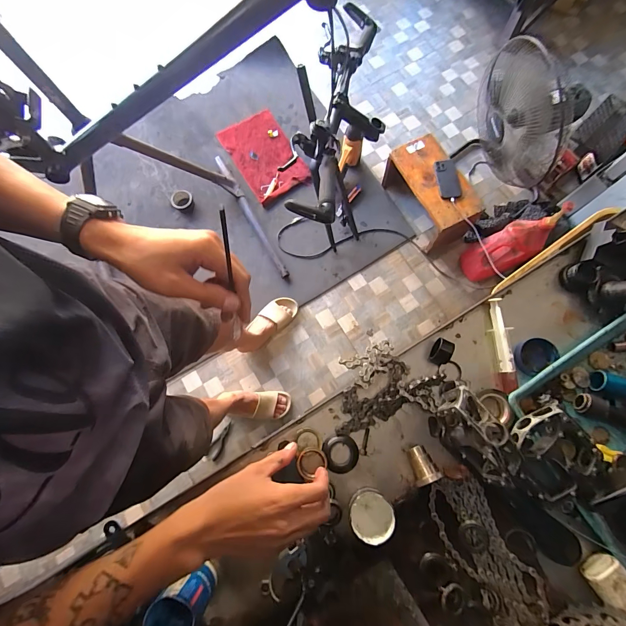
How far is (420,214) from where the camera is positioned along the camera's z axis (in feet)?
4.960

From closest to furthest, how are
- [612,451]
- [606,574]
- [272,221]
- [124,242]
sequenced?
[124,242]
[606,574]
[612,451]
[272,221]

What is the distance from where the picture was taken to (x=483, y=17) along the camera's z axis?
5.911ft

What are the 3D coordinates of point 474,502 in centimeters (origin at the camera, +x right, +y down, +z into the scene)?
(21.2, 24.8, 44.0)

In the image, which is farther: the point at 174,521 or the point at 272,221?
the point at 272,221

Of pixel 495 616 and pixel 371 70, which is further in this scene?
pixel 371 70

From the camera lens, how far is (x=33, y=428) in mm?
259

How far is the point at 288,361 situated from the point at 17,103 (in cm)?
104.6

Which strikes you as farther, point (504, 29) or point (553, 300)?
point (504, 29)

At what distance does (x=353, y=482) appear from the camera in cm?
45.0

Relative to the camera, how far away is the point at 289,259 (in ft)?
4.809

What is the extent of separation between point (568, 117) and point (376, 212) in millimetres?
736

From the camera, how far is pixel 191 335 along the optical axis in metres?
0.807

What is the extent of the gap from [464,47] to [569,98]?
3.154 ft

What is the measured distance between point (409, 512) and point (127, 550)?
0.332m

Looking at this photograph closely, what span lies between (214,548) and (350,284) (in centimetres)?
119.8

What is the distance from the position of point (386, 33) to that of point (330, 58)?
1.435 m

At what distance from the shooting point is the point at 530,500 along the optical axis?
0.431 m

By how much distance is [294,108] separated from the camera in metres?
1.721

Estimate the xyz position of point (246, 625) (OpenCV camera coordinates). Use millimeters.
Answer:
(-83, 390, 418)

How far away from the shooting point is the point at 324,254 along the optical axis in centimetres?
145.0

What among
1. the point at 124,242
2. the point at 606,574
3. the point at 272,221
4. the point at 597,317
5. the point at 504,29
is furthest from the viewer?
the point at 504,29

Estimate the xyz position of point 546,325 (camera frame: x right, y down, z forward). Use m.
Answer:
(0.355, 0.019, 0.510)
